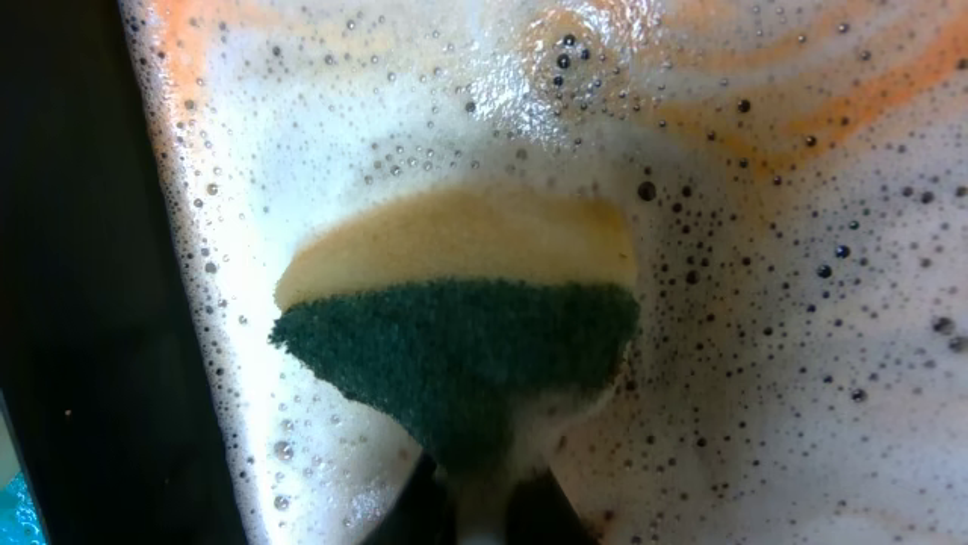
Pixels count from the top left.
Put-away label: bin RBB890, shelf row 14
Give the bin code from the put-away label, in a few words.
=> RBB890
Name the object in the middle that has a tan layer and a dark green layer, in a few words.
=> a sponge
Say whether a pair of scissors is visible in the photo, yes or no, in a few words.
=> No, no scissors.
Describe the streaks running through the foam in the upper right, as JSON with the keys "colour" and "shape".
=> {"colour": "orange", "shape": "curved"}
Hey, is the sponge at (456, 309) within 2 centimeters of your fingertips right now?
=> no
